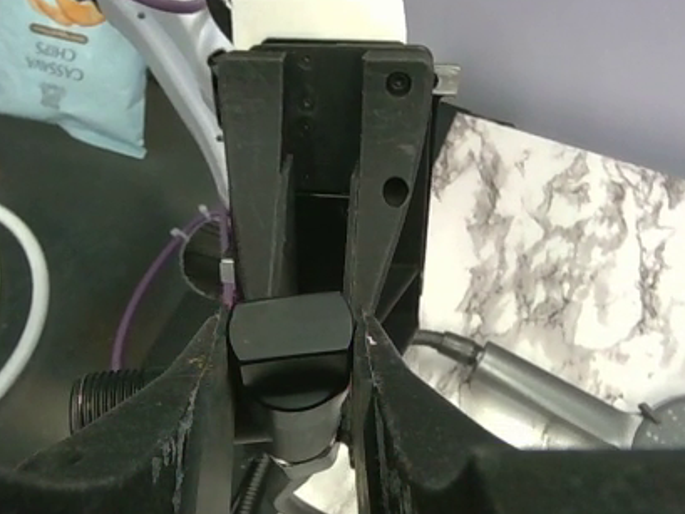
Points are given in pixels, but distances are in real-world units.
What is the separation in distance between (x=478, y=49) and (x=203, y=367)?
2.056 feet

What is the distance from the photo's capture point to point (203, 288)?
1.957 feet

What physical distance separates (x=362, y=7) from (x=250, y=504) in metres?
0.404

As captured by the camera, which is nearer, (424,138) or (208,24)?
(424,138)

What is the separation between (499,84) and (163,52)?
1.201 ft

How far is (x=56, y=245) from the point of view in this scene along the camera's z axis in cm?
62.2

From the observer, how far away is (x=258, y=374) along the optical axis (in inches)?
4.93

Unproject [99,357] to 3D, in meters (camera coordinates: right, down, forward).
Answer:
(-0.210, 0.087, 0.563)

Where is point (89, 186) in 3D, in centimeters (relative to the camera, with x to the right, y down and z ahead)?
(-25.7, -7.1, 65.7)

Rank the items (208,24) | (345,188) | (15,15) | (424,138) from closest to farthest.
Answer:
(424,138)
(345,188)
(208,24)
(15,15)

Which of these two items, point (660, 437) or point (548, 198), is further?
point (548, 198)

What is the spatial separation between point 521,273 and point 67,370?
1.346ft

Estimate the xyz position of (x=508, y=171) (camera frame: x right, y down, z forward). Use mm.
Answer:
(167, -86, 666)

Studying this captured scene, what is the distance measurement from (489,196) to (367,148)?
1.533ft

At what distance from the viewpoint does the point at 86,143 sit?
0.688 meters

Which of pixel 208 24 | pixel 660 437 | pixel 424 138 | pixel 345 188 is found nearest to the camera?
pixel 424 138

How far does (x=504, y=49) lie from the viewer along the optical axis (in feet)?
2.156

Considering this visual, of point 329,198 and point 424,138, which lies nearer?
point 424,138

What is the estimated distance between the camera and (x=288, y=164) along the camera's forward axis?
21.2cm

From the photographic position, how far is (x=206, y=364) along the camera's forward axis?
0.366ft

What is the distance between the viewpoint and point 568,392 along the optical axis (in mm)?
522

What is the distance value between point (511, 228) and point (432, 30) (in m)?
0.221

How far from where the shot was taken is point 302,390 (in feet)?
0.430
